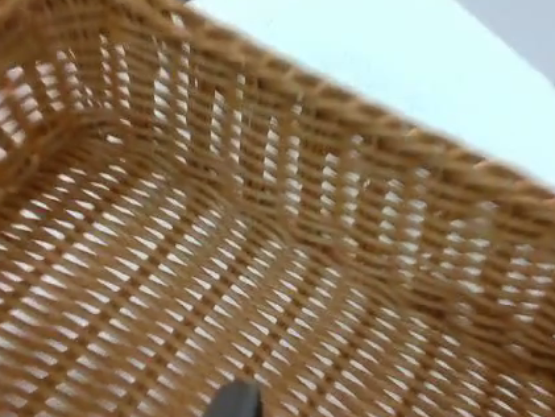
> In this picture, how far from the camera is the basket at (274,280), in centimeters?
It's about 42.6 cm away.
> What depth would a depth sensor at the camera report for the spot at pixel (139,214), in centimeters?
About 44.9 cm.
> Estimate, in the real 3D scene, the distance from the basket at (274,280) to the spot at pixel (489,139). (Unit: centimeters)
~20.0 cm
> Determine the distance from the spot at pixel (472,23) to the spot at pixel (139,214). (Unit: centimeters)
approx 30.6 cm
